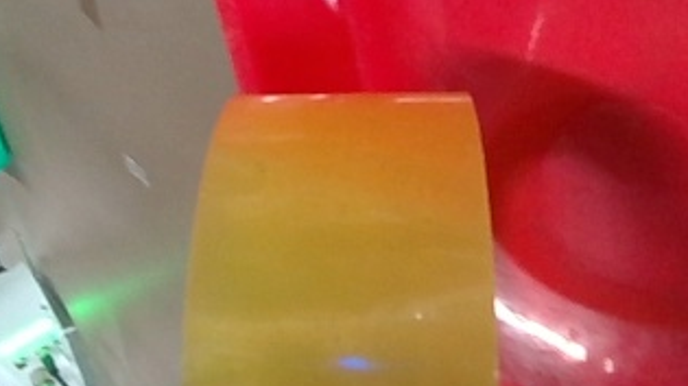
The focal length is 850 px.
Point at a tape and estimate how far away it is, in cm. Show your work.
Pixel: (339, 271)
Endpoints: (184, 369), (496, 369)
Apparent size = 496 - 184 = 312 px
Physical size ~ 4.8 cm
Depth = focal length * physical size / apparent size = 850 * 4.8 / 312 = 13.1 cm
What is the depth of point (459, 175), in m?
0.14
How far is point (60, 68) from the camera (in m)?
0.57
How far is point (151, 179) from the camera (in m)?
0.50
